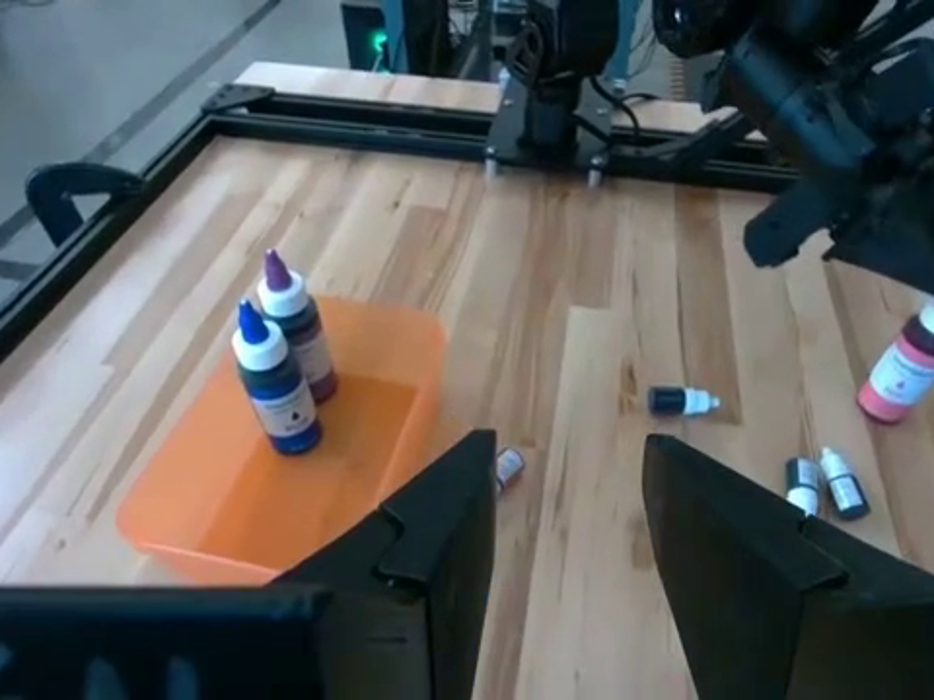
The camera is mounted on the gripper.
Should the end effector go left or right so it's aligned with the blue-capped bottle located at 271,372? Left.
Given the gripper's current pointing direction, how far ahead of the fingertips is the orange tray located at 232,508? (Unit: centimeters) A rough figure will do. About 24 cm.
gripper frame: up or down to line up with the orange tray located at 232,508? Down.
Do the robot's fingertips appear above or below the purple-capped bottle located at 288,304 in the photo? Below.
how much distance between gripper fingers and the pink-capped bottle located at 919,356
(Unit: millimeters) About 389 mm.
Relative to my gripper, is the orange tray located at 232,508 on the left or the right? Left.
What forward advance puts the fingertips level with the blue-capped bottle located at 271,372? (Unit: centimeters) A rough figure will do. About 24 cm.
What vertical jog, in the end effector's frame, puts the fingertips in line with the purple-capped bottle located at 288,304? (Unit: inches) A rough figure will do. 2 in down.
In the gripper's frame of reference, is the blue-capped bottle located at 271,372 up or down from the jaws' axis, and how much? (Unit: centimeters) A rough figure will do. 8 cm down.
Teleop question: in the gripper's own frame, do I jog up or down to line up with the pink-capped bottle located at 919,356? Down.
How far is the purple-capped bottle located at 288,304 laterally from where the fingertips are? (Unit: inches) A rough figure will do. 6 in left.
